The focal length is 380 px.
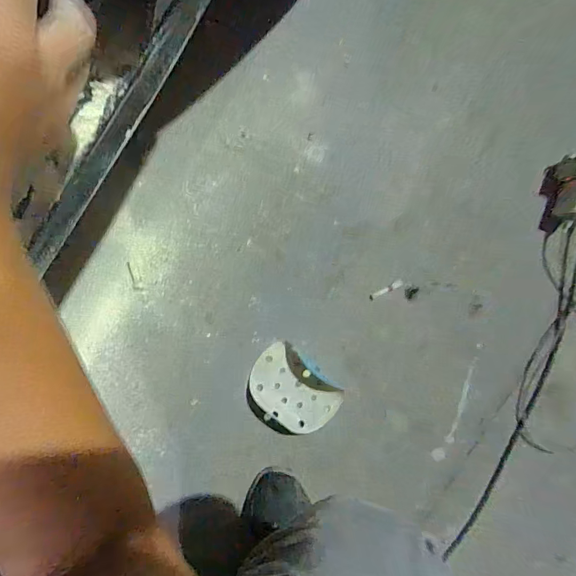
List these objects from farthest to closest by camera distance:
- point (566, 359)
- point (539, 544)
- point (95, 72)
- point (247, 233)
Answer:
1. point (566, 359)
2. point (539, 544)
3. point (247, 233)
4. point (95, 72)

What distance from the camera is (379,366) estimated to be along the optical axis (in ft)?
1.982

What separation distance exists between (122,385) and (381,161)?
0.508m

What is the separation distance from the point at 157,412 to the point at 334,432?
26.9cm

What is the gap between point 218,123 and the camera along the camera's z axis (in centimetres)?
55.8

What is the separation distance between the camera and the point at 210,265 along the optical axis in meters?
0.568

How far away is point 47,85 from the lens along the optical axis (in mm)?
200

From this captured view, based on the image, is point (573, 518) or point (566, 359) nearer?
point (573, 518)

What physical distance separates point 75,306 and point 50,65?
419mm

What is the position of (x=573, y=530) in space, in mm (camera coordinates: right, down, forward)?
(436, 372, 585)

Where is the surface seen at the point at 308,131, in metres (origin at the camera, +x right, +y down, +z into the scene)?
(0.030, -0.231, 0.569)

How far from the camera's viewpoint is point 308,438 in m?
0.584

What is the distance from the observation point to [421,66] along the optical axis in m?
0.585

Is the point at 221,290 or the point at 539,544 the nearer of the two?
the point at 221,290

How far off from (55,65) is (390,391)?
1.880 ft

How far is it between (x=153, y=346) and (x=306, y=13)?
0.541 m

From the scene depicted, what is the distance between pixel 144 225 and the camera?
1.829 feet

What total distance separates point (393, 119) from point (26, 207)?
493 mm

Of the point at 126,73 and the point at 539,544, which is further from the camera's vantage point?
the point at 539,544

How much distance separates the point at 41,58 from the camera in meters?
0.196

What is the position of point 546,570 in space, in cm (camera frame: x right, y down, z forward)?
(43.7, 47.9, 64.7)

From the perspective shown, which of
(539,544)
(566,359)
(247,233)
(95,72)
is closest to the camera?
(95,72)

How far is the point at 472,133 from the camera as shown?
585 millimetres
